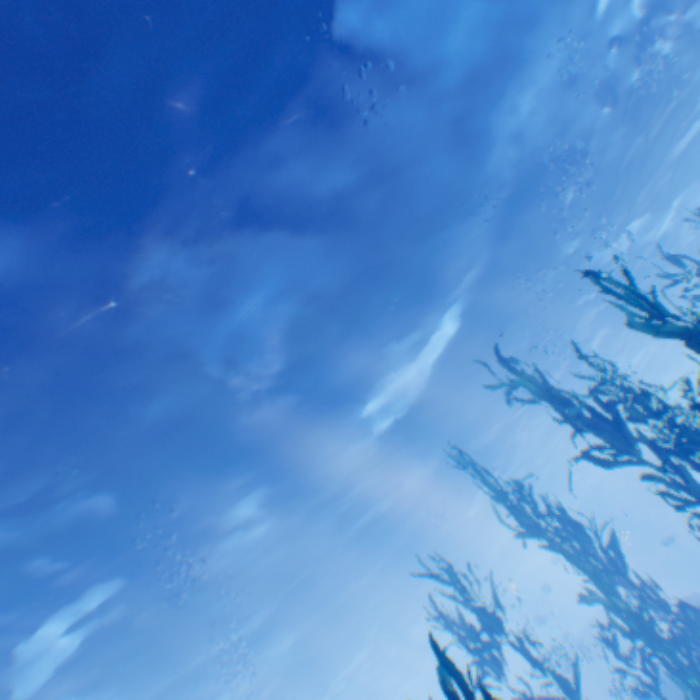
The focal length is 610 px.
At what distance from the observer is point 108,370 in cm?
1032

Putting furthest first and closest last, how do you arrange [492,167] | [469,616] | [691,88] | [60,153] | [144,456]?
1. [469,616]
2. [691,88]
3. [492,167]
4. [144,456]
5. [60,153]

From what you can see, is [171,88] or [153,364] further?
[153,364]

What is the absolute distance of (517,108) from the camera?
40.8 feet

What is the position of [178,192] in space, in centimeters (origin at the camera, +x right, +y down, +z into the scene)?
(-249, -234, 874)

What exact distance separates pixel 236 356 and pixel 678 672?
29.8ft

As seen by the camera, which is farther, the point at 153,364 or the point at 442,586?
the point at 442,586

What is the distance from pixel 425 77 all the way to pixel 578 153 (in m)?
7.04

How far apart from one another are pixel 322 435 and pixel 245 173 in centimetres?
903

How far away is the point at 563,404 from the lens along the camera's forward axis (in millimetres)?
8907

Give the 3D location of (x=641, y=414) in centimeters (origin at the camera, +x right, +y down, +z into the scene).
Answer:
(365, 75, 776)

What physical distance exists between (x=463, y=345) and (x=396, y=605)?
22054mm

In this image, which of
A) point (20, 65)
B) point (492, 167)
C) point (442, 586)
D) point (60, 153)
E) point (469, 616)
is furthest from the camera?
point (469, 616)

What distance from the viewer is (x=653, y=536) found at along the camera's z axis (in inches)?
1583

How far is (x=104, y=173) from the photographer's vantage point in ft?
25.7

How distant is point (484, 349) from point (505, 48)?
10.8 metres

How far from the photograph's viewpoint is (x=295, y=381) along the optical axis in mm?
14166

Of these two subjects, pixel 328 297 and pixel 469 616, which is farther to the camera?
pixel 469 616

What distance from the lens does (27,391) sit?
959 centimetres

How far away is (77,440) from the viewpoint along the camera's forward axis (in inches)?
434

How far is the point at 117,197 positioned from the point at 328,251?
4490 millimetres

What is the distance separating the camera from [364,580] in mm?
28473

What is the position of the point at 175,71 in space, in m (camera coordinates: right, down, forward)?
(-2.23, -3.58, 7.44)
